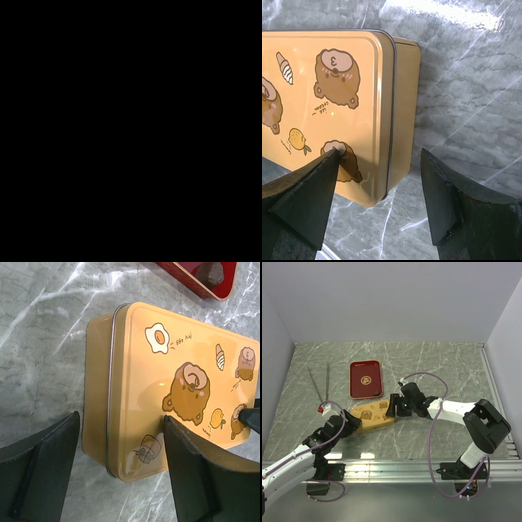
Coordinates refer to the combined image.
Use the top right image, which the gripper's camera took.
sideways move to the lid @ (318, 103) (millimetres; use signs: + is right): -42
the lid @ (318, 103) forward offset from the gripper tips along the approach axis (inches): 1
